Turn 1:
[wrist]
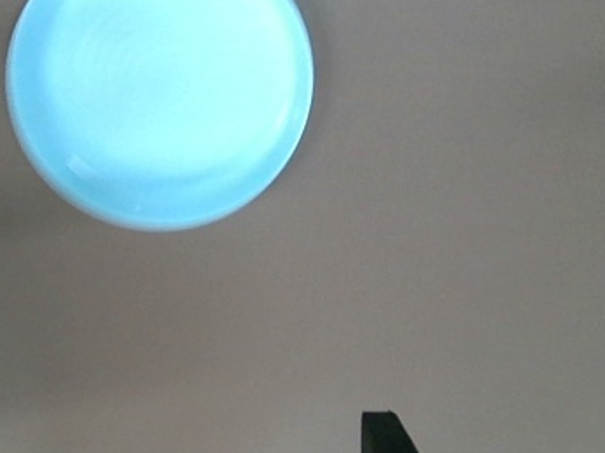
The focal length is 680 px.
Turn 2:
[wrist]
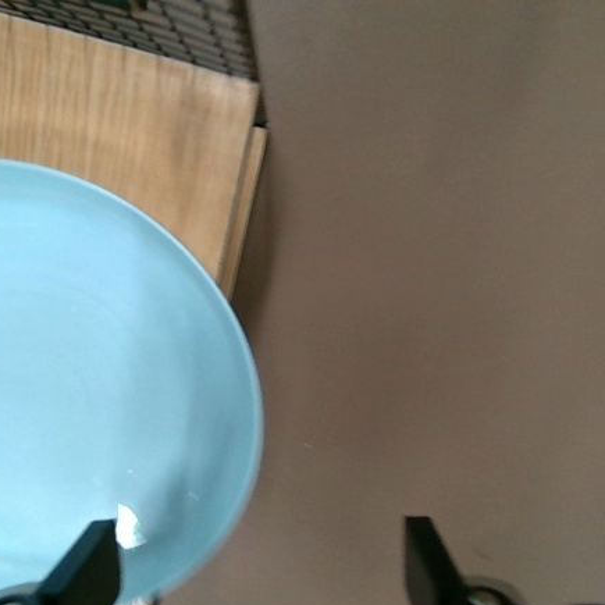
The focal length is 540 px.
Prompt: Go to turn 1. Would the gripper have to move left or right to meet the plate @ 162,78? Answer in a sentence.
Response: With the gripper as reference, the plate @ 162,78 sits to the left.

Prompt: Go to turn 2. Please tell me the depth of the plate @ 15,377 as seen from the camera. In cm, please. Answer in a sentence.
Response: Judging by eye, the plate @ 15,377 is 20.2cm from the camera.

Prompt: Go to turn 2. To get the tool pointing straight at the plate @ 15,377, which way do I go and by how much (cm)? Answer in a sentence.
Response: The horizontal and vertical correction to target the plate @ 15,377 is 9.5cm left and 3.9cm up.

